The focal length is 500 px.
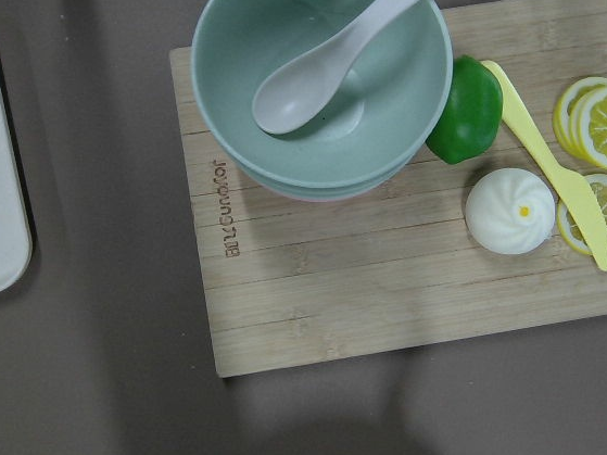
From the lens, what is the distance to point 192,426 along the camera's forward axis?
36.9cm

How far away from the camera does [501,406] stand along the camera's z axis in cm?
36.5

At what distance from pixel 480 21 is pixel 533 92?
0.214 ft

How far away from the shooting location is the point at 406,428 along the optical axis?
0.366 m

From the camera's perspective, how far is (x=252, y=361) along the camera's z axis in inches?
14.11

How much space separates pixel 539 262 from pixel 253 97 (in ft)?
0.761

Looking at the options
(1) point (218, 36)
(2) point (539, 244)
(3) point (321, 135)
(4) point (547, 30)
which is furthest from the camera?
(4) point (547, 30)

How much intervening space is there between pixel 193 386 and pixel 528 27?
1.174ft

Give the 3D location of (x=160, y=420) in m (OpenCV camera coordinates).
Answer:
(-0.103, 0.139, 0.370)

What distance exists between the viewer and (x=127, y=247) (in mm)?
373

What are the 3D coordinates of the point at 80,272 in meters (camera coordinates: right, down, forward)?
(-0.163, 0.032, 0.374)

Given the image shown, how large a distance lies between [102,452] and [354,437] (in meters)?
0.182

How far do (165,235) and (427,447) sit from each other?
245 mm

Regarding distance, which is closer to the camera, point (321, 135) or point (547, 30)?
point (321, 135)

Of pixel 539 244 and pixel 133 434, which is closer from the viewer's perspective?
pixel 539 244

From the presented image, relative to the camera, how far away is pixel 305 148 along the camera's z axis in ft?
0.989

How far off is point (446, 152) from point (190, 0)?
0.727 feet

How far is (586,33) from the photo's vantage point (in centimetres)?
35.9

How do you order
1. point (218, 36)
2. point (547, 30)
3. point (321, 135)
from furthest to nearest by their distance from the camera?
1. point (547, 30)
2. point (321, 135)
3. point (218, 36)

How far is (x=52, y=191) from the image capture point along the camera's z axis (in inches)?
14.78

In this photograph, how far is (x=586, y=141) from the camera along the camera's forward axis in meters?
0.343

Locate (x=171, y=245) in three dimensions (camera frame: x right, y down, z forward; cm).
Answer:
(-9.7, 1.3, 37.2)

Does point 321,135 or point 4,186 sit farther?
point 4,186
